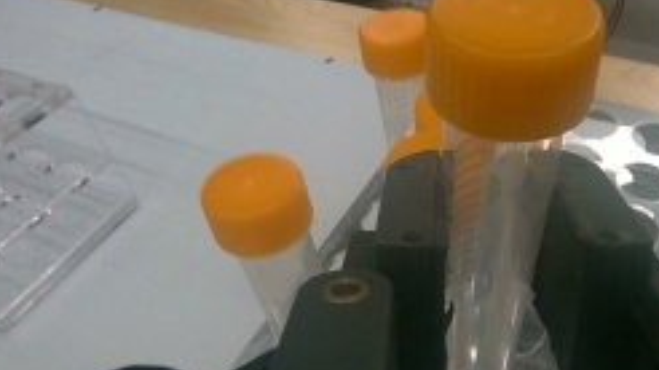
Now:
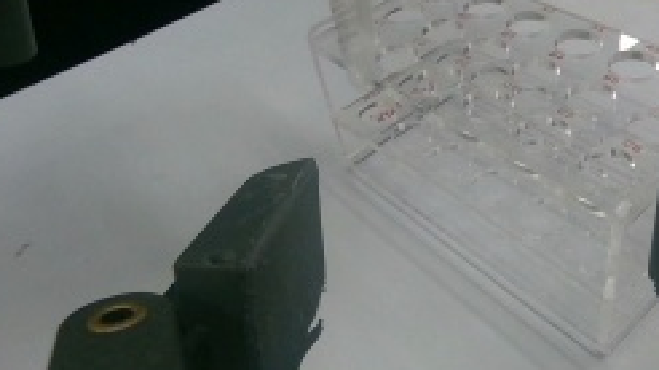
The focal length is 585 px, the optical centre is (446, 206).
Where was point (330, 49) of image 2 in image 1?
out of view
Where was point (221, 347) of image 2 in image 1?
on the gripper
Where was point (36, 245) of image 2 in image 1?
out of view
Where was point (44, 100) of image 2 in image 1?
out of view
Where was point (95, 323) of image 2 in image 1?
on the gripper
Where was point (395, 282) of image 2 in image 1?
out of view
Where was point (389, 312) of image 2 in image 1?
out of view
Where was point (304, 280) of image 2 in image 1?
on the gripper
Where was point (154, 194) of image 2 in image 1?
out of view
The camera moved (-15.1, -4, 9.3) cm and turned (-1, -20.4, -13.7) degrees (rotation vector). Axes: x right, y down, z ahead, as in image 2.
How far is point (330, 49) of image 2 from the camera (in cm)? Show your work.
In image 1: out of view, so can't triangulate
Depth ~ 23.2 cm
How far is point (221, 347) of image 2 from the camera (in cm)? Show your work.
In image 1: it moves with the camera, so can't triangulate
Depth ~ 7.2 cm
